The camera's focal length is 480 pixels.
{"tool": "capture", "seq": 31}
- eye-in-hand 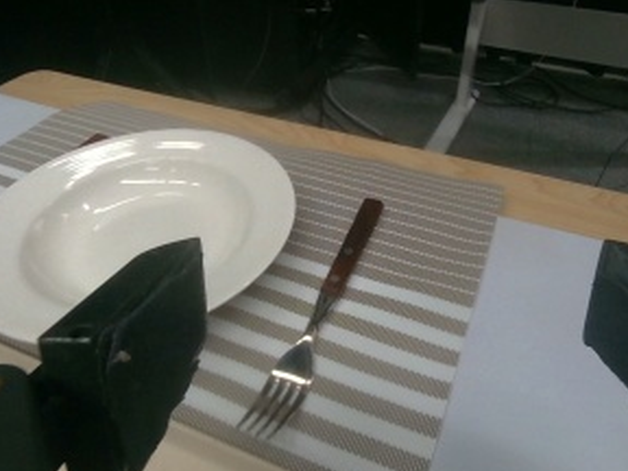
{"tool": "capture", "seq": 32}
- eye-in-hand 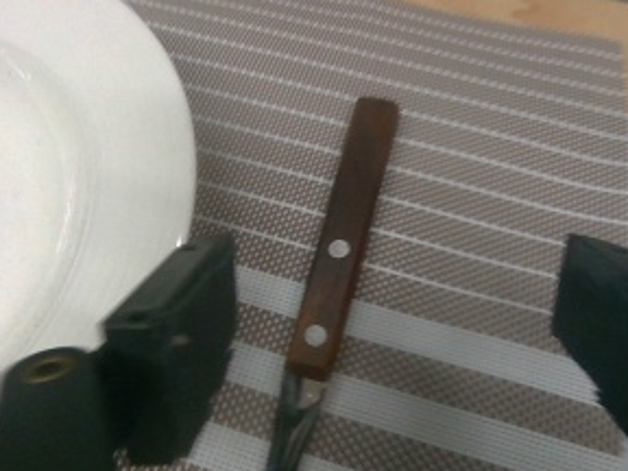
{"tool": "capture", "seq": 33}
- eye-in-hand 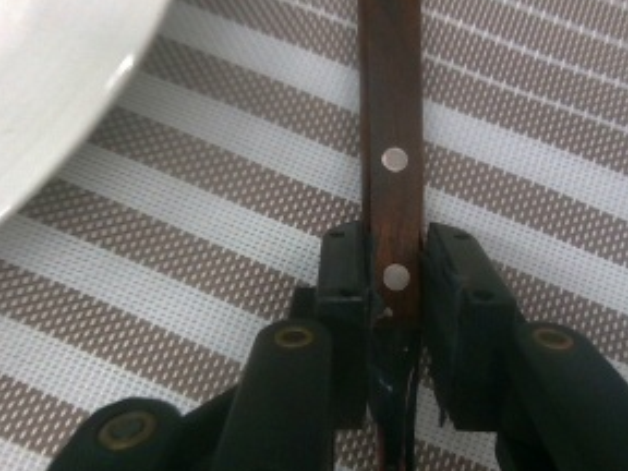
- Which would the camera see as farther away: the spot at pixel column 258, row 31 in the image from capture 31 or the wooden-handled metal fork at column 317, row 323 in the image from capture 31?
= spot at pixel column 258, row 31 in the image from capture 31
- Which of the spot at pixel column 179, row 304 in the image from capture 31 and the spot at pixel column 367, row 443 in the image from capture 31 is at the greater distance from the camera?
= spot at pixel column 367, row 443 in the image from capture 31
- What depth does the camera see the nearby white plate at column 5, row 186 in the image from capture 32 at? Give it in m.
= 0.157
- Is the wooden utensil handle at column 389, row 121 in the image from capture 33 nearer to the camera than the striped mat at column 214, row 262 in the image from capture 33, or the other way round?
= wooden utensil handle
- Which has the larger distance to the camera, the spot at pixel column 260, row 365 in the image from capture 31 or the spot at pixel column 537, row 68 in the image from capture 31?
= spot at pixel column 537, row 68 in the image from capture 31
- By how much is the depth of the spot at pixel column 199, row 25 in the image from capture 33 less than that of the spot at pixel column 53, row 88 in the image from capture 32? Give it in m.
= 0.025
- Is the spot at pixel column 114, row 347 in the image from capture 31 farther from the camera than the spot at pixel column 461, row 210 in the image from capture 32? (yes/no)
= No.
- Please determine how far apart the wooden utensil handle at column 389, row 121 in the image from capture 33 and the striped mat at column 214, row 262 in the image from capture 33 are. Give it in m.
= 0.053
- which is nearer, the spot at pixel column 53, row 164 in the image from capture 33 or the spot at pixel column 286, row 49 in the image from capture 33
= spot at pixel column 53, row 164 in the image from capture 33
